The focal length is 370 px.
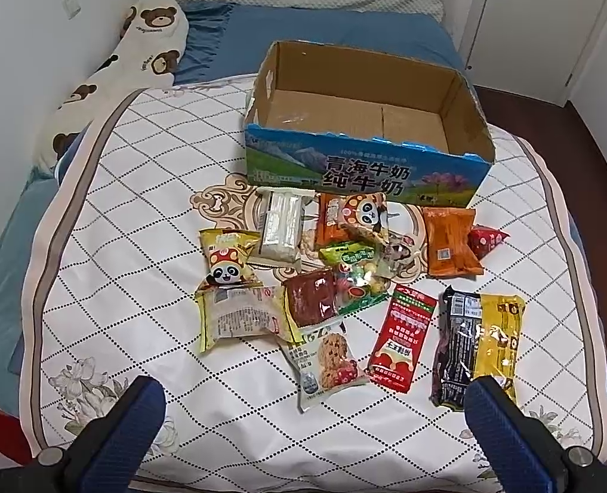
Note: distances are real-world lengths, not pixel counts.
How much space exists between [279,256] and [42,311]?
289mm

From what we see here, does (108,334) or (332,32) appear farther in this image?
(332,32)

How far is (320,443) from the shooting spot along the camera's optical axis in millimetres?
300

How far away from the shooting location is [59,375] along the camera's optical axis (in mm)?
325

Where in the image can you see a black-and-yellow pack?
(481,344)

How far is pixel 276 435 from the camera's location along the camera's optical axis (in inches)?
12.03

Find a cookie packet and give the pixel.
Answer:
(329, 361)

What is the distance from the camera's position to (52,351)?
332 millimetres

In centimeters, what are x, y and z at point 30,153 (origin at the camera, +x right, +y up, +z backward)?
(-82.3, 29.5, -85.4)

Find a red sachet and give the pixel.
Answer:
(400, 338)

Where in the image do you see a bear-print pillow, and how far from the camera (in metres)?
(120, 63), 1.069 metres

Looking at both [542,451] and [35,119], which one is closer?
[542,451]

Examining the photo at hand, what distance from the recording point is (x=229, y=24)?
4.221 feet

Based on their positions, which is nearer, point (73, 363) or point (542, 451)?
point (542, 451)

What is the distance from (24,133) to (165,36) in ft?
2.22

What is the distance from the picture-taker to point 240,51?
3.818ft

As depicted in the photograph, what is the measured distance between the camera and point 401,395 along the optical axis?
313 mm

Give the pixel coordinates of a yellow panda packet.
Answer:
(227, 257)

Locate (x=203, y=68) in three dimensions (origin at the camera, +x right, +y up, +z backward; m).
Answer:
(-0.340, 0.611, -1.114)

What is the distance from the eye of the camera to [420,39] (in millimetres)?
1219

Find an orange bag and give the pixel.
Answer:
(451,242)

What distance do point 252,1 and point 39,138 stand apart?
1147 mm

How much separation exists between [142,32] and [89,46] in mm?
216
